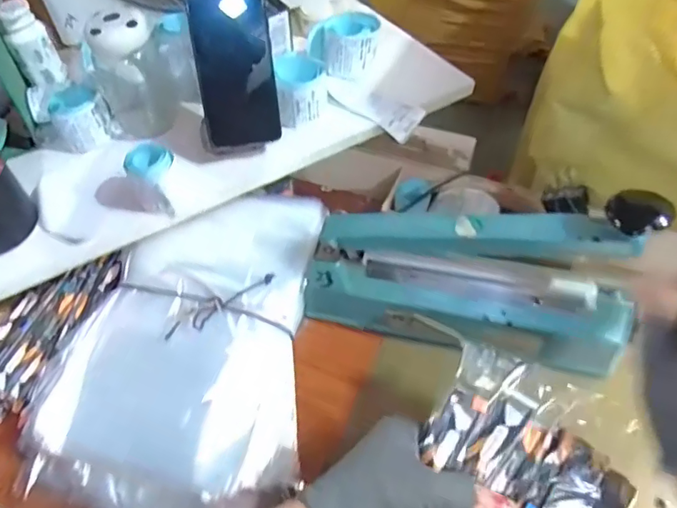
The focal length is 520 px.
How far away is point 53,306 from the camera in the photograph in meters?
0.527

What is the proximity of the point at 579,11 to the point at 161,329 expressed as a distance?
50.0 centimetres

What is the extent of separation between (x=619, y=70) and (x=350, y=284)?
30.6cm

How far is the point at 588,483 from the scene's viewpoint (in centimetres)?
34.4

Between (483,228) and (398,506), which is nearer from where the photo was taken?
(398,506)

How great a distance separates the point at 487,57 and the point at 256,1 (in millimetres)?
1173

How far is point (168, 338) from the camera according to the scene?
0.481 m

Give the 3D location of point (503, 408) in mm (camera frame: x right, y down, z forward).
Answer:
(110, 105, 365)

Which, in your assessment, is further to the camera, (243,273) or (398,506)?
(243,273)

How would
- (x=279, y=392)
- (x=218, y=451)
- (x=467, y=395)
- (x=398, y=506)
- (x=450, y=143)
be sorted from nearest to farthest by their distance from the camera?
(x=398, y=506), (x=467, y=395), (x=218, y=451), (x=279, y=392), (x=450, y=143)

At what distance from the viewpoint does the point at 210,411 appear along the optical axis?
45.9 cm

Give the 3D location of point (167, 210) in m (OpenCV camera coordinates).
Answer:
(-0.173, -0.044, 0.505)

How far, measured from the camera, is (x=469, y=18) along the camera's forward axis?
146.0 cm

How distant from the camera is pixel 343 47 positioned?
60.4 centimetres

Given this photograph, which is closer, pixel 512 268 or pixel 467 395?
pixel 467 395

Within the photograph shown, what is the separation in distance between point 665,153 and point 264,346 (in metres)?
0.410

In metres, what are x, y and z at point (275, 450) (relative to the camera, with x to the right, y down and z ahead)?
(-0.058, 0.176, 0.462)

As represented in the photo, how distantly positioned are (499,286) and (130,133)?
17.82 inches

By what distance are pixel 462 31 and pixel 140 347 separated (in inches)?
52.72

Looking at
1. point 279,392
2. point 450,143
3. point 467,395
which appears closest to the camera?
point 467,395

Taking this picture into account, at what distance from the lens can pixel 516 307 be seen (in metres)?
0.504

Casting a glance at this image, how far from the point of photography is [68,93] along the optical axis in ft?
1.857

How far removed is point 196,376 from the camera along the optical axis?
1.550 ft
